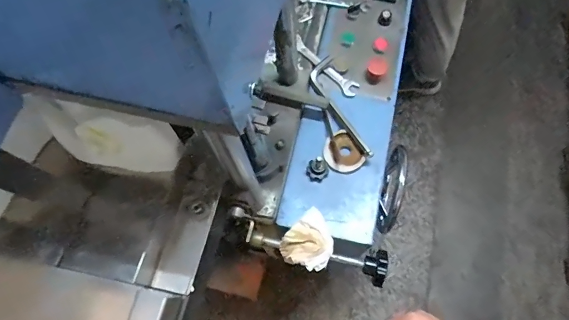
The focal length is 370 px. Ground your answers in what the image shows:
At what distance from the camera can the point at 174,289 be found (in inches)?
17.50

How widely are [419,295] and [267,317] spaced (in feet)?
1.746

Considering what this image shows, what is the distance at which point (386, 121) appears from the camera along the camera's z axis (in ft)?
2.228

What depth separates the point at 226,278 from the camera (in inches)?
51.86

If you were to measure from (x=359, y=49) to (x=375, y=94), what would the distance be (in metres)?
0.098

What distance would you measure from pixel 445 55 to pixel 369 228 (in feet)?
2.825

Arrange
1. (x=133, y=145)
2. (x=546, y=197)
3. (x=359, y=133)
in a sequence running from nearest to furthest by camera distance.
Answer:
(x=133, y=145) → (x=359, y=133) → (x=546, y=197)

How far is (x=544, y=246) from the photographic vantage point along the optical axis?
126.0 centimetres

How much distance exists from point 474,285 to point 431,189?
395mm

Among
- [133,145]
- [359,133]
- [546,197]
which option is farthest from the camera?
[546,197]

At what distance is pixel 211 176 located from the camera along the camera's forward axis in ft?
1.576

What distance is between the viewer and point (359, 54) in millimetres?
712

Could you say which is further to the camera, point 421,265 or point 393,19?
point 421,265

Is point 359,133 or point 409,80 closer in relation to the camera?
point 359,133

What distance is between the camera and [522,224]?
128.3 centimetres

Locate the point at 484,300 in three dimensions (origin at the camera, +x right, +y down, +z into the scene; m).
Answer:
(0.746, 0.524, 1.322)

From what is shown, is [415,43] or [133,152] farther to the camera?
[415,43]

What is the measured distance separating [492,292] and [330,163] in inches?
42.88

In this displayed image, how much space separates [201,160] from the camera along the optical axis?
47.5 centimetres

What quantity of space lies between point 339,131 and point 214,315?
92.7 centimetres

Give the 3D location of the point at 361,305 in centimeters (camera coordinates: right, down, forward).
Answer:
(27.5, 51.4, 129.0)

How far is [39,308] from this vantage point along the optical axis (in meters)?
1.999

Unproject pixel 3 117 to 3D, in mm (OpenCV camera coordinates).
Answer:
(-222, -33, 319)
